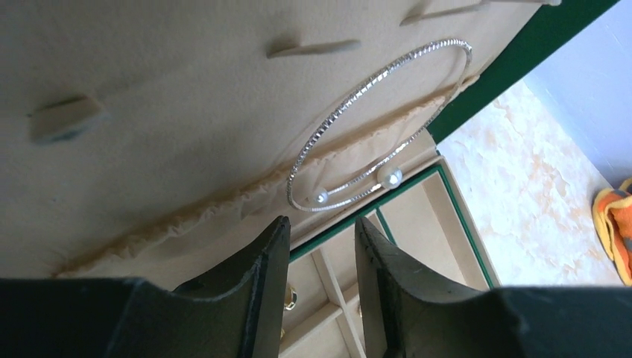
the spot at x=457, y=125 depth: 214 mm.
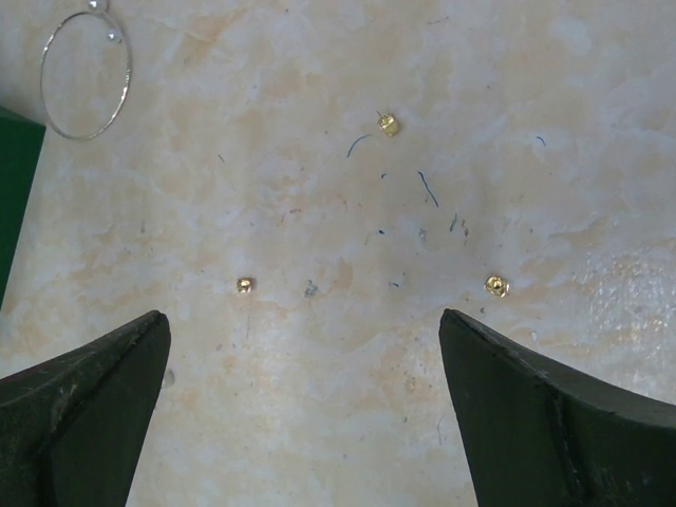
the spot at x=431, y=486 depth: 283 mm.
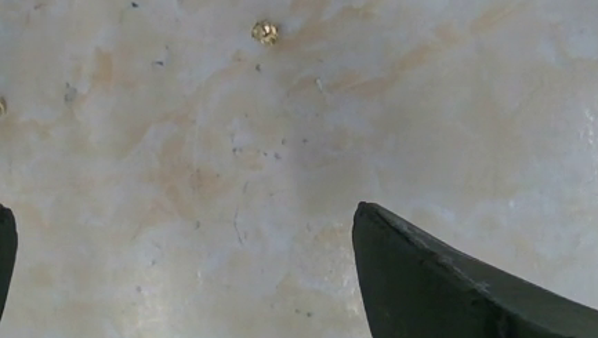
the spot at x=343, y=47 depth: 275 mm.
